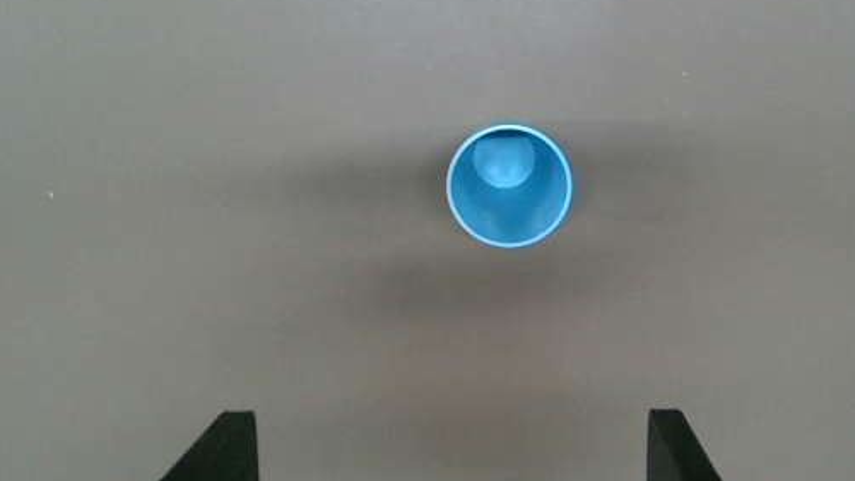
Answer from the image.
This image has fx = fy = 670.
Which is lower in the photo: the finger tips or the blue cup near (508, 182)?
In the photo, the finger tips appear lower than the blue cup near (508, 182).
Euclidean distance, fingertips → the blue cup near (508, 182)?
The gap is 14.2 inches.
